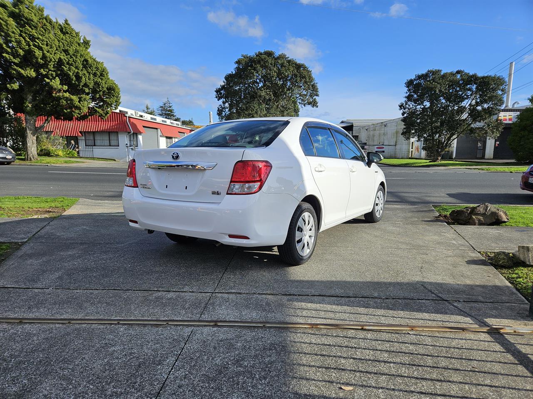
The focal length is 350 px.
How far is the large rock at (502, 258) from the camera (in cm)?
402.3
